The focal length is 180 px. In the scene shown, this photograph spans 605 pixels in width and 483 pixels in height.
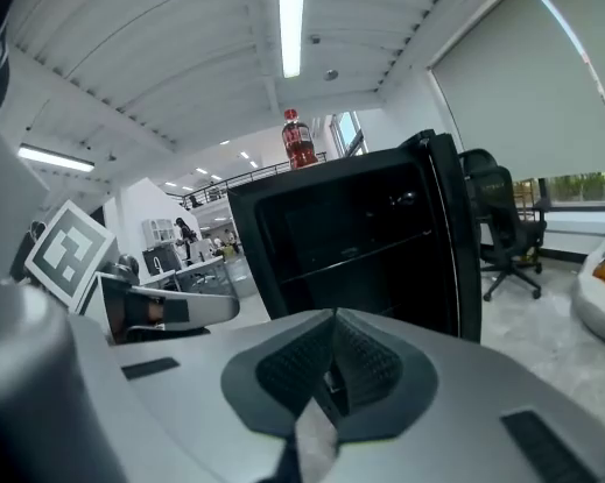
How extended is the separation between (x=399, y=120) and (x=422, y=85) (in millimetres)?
749

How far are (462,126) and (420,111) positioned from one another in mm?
639

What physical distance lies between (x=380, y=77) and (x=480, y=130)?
70.82 inches

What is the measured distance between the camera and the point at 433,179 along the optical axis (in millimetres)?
266

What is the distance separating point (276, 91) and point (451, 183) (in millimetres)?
2769

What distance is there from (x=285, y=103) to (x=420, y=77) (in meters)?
2.033

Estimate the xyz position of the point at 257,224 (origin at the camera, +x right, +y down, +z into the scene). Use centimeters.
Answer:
(-7.4, -2.7, 28.5)

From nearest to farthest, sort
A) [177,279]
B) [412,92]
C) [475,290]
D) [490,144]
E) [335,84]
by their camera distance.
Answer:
[475,290]
[490,144]
[412,92]
[335,84]
[177,279]

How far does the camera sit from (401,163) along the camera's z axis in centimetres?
27.2

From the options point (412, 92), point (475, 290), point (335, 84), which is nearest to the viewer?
point (475, 290)

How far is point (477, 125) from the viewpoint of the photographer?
110.0 cm

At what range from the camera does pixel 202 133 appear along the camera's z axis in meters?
2.475

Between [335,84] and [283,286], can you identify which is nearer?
[283,286]

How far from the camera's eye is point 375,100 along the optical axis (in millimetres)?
2338

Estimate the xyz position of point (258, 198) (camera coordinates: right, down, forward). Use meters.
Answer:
(-0.073, -0.069, 0.281)

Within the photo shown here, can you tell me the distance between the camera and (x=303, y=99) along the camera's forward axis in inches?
91.53

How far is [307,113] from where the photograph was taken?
2419 millimetres

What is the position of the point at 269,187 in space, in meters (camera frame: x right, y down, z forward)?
(-0.054, -0.086, 0.279)

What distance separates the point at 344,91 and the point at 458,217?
3.160m

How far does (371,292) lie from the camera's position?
0.595 metres

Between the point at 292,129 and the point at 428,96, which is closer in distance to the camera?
the point at 292,129

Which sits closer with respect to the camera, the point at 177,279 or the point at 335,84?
the point at 335,84

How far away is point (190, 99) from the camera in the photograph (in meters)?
1.688
